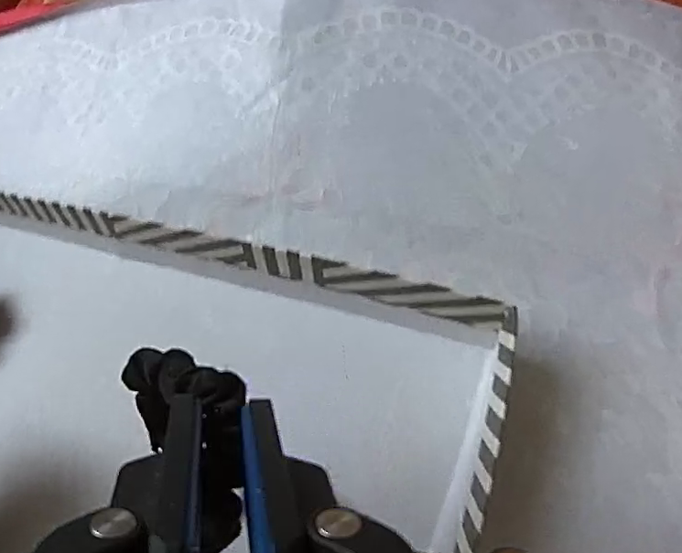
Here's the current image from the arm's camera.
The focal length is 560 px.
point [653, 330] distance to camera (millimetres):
225
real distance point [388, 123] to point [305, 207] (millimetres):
55
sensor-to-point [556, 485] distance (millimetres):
200
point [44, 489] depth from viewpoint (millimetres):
205
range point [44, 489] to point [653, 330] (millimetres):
277
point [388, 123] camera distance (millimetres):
252
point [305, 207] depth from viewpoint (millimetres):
252
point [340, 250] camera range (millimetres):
248
